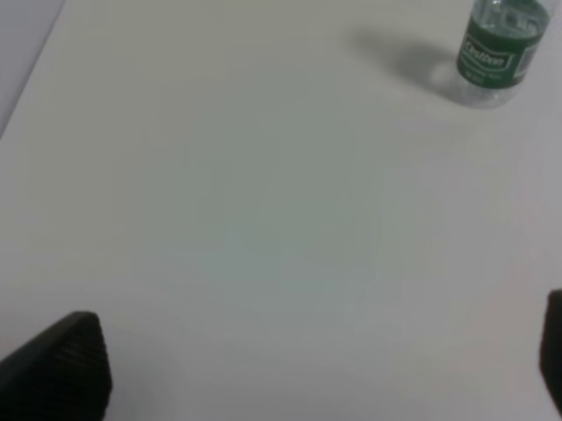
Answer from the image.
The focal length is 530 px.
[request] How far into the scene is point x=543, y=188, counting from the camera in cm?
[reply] 37.4
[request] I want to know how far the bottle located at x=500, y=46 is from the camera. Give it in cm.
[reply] 36.4
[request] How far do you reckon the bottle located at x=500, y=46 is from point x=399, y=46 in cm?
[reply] 12.4
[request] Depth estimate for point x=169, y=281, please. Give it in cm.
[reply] 33.5
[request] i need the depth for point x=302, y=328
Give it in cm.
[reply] 31.4
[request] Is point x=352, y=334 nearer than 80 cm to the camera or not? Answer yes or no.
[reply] yes
